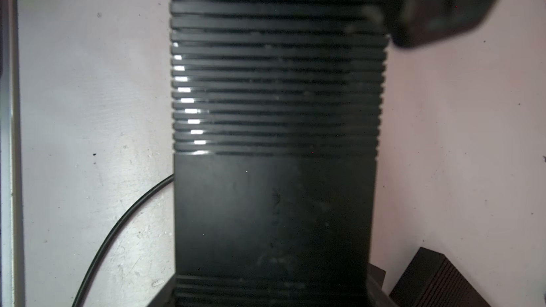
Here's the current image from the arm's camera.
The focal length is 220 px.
In the end effector's frame, what is the left/right and up/down move toward the black ribbed switch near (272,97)? Tell me briefly.
=> Correction is 3 mm right and 70 mm up.
Range to the black ribbed switch? Tell me briefly.
=> It's about 68 mm away.
